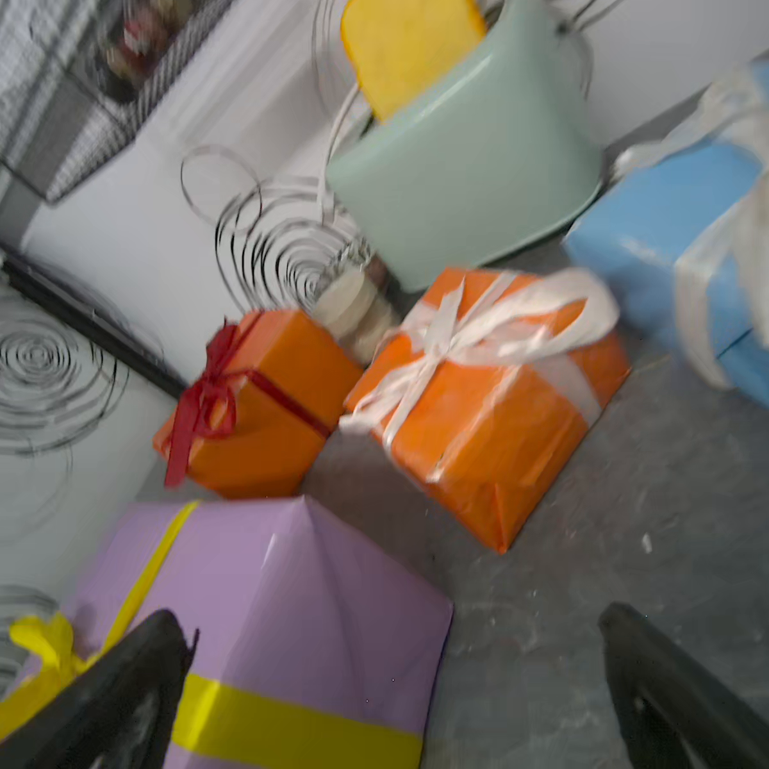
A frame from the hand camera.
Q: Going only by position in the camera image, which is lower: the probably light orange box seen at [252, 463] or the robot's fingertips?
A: In the camera image, the robot's fingertips appear lower than the probably light orange box seen at [252, 463].
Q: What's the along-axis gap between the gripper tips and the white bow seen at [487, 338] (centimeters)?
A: 16.9 centimeters ahead.
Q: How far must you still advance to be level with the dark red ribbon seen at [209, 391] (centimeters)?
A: Close to 30.7 centimeters.
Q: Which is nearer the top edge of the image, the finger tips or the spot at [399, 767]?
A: The finger tips are closer to the top edge than the spot at [399, 767].
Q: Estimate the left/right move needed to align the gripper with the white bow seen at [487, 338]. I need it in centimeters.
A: Probably 5.3 centimeters to the right.
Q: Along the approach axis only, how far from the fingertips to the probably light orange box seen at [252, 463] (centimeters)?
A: Approx. 27.0 centimeters.
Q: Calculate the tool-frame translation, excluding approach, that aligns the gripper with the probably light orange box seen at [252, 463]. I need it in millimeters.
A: It's 135 millimeters to the left and 158 millimeters down in the gripper's frame.
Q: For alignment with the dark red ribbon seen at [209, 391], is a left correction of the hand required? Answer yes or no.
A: Yes.
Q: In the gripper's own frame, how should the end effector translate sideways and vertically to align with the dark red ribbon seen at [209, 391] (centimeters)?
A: In the gripper frame, pointing the fingers straight at the dark red ribbon seen at [209, 391] calls for a shift of 18.0 centimeters to the left and 10.5 centimeters down.
